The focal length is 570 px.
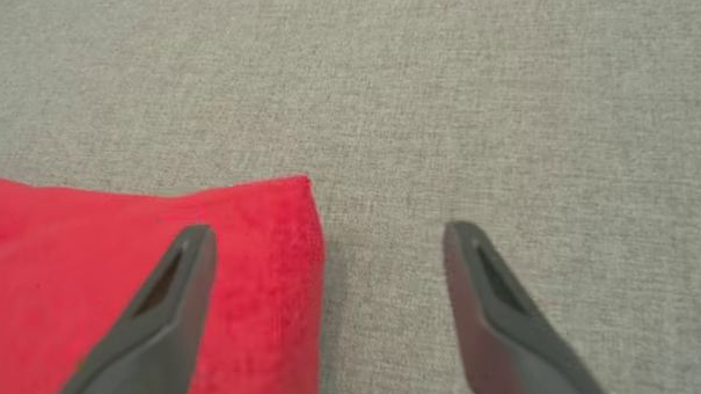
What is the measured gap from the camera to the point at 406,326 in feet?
0.57

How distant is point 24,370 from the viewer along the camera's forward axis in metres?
0.17

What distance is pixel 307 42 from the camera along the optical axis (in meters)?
0.25

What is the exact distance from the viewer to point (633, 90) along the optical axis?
200 millimetres

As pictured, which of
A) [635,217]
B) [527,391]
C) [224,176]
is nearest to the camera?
[527,391]

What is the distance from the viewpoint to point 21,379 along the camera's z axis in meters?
0.16

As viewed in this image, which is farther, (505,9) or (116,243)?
(505,9)

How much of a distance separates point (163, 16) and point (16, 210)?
126 millimetres

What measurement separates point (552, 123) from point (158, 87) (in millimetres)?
165

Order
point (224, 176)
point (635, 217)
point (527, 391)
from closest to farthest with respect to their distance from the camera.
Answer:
1. point (527, 391)
2. point (635, 217)
3. point (224, 176)

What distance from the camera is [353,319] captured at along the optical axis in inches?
7.03

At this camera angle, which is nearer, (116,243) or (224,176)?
(116,243)

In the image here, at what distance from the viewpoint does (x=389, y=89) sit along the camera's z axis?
22.2 cm

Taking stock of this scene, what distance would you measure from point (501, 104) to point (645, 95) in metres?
0.05

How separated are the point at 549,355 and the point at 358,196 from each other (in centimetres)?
12.6

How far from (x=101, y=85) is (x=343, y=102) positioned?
123mm

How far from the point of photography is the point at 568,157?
19.2 cm

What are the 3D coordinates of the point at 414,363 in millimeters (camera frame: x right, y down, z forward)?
(18, 48, 169)

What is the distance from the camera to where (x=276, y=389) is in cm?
14.4

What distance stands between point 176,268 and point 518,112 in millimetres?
147

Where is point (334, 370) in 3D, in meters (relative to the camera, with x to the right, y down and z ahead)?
(-0.005, 0.052, 0.172)

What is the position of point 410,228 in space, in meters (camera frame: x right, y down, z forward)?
(0.020, 0.010, 0.190)

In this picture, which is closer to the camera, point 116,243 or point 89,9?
point 116,243
